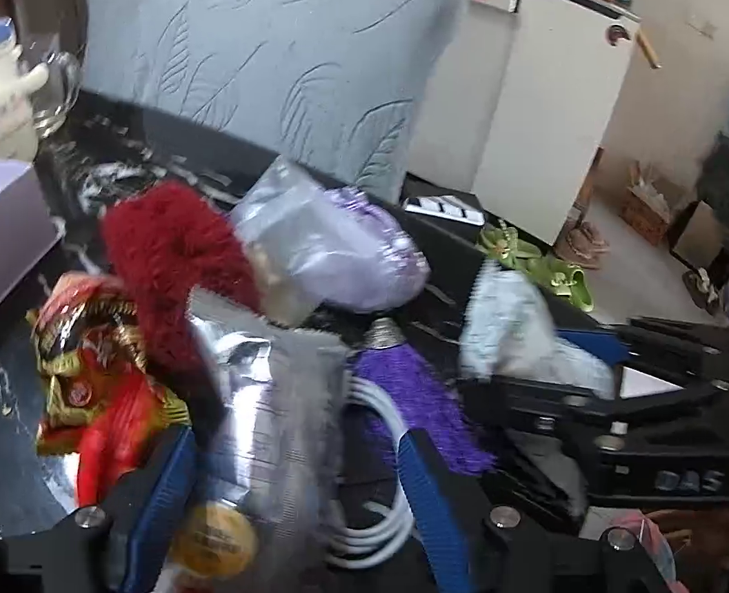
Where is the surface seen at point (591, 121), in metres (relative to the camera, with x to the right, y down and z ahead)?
(0.807, -0.603, 1.228)

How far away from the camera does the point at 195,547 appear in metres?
0.09

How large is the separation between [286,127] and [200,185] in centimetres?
16.8

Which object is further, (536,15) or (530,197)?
(530,197)

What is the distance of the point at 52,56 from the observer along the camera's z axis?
282 mm

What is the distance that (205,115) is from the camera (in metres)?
0.45

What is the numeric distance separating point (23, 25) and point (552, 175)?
3943 millimetres

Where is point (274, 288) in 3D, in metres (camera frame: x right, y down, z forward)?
(-0.039, -0.004, 0.184)

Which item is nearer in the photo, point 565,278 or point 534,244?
point 565,278

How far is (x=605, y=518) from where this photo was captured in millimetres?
161

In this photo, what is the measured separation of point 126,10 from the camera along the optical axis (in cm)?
64.7

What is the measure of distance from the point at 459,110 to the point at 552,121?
0.34m

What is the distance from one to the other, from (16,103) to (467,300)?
35.7 cm

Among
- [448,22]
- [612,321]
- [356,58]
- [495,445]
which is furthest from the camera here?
[612,321]

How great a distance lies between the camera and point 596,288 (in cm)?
153.1

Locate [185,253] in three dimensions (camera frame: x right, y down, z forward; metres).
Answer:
(-0.064, -0.016, 0.143)

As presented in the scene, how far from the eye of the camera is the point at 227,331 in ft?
0.41

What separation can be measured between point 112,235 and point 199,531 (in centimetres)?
12.3

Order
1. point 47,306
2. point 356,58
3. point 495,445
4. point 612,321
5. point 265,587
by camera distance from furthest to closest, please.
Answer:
point 612,321
point 356,58
point 495,445
point 47,306
point 265,587

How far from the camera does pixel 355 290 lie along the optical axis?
201mm

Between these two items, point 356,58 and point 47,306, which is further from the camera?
point 356,58

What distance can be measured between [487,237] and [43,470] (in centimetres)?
154.6

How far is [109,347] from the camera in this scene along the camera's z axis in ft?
0.42
